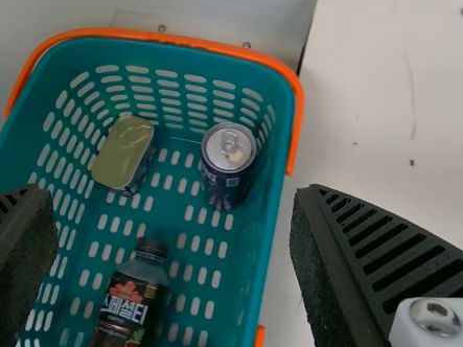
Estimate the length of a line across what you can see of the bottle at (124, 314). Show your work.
Real size ≈ 6.2 cm
Edges: (102, 306), (156, 325)
Size in the image = √((156 - 102)² + (325 - 306)²) = 57 px
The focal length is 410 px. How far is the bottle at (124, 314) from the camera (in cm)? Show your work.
Depth = focal length · real size / size in the image = 410 · 6.2 / 57 = 44.6 cm
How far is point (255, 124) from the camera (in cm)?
47.4
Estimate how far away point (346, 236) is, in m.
0.10
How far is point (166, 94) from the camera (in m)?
0.49
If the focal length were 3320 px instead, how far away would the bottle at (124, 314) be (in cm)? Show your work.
Depth = focal length · real size / size in the image = 3320 · 6.2 / 57 = 361.1 cm
